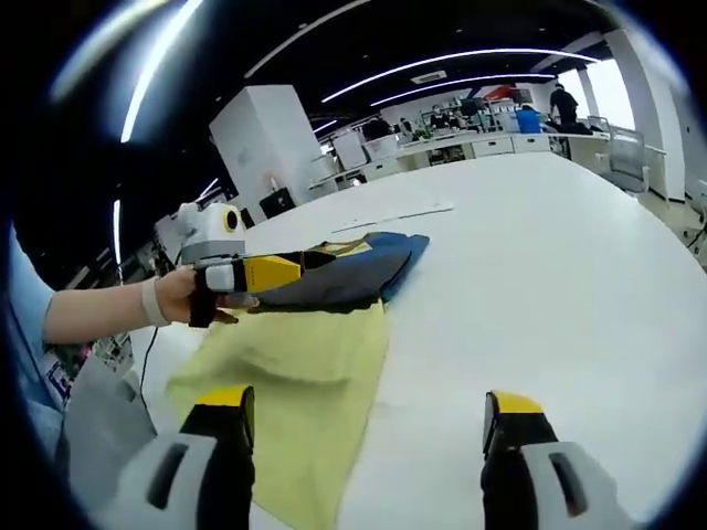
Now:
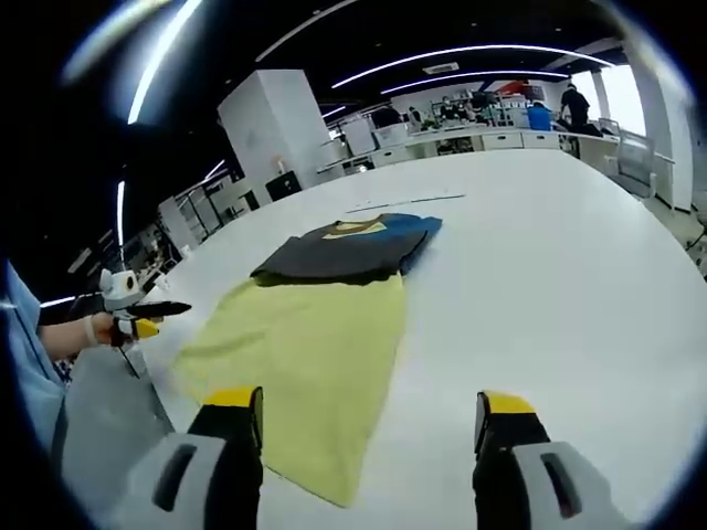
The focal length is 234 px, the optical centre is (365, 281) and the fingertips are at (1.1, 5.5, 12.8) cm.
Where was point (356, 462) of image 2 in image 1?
[335, 498]
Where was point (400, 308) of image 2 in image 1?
[381, 337]
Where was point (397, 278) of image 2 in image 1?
[378, 307]
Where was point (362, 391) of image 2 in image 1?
[342, 427]
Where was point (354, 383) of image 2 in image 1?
[332, 420]
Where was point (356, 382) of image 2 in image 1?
[334, 419]
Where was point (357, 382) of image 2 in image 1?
[335, 419]
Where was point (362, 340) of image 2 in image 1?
[341, 375]
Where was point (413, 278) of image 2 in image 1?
[396, 304]
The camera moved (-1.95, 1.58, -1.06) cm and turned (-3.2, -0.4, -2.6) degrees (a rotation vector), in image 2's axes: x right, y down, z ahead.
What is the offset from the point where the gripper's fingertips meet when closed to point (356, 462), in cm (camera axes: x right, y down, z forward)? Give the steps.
Same point in image 1: (335, 498)
Lens distortion: too large to triangulate
Depth ≈ 11.7 cm
Right of the camera ≈ -0.6 cm
Down from the camera ≈ 11.7 cm
From the fingertips = (right, down, depth) - fingertips = (-0.6, 11.7, 11.7) - (1.1, 5.5, 12.8) = (-1.7, 6.2, -1.1) cm
Between the fingers? no
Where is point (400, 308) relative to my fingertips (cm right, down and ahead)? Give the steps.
Same point in image 1: (381, 337)
Lens distortion: small
Without the rotation = (381, 337) rotated by (3.2, 0.4, 2.6) degrees = (380, 324)
Shift in x = 380 - 400 = -20 px
Pixels from centre = 380 - 365 = 15 px
Depth = (focal length · move right - pixels from centre · move ahead) / shift = (234 · (-1.95) - 15 · (-1.06)) / (-20) = (-456.3 - (-15.9)) / (-20) = -440.4 / (-20) = 22.0 cm
Right of the camera = (x - centre x) · depth / focal length = (400 - 365) · 22.0 / 234 = 3.3 cm
Down from the camera = (y - centre y) · depth / focal length = (308 - 281) · 22.0 / 234 = 2.5 cm
From the fingertips = (right, down, depth) - fingertips = (3.3, 2.5, 22.0) - (1.1, 5.5, 12.8) = (2.2, -3.0, 9.2) cm
Between the fingers? no
